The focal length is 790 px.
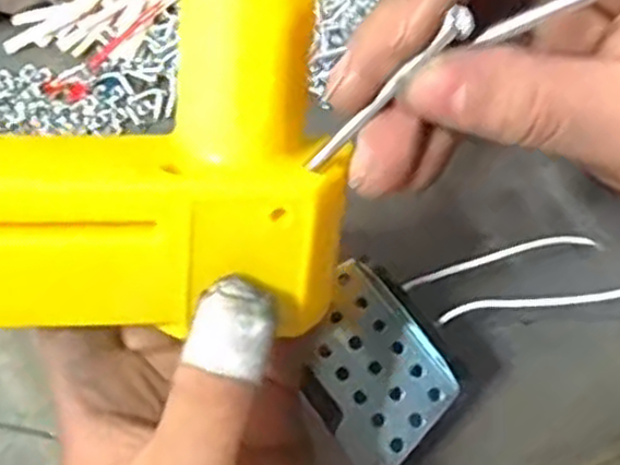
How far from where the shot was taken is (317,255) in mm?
203

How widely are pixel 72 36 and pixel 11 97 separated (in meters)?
0.04

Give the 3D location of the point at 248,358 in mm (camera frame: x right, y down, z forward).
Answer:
(-15, 30, 191)

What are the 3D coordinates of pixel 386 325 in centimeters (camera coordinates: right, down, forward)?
(2.7, 3.3, 28.9)

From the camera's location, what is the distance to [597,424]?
0.32 meters

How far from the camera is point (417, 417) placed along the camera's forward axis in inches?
11.21

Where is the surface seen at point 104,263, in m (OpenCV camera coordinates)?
(-0.050, 0.007, 0.191)

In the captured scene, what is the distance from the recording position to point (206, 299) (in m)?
0.19

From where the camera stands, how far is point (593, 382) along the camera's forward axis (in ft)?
1.06

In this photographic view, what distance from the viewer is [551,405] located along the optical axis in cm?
32.0

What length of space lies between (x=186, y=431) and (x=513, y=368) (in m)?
0.17

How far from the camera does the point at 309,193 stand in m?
0.19

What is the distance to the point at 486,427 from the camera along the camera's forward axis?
314mm

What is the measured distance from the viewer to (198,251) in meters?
0.19
